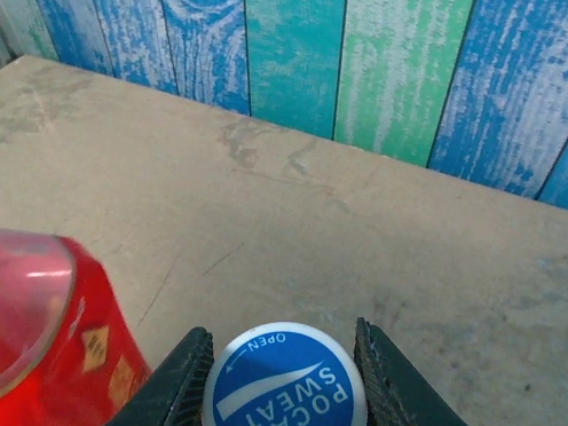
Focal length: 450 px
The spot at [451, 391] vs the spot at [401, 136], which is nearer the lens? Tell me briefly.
The spot at [451, 391], by the look of it.
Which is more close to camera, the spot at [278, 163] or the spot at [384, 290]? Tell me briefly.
Should be the spot at [384, 290].
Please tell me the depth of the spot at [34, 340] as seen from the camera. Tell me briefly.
Roughly 4.3 inches from the viewpoint.
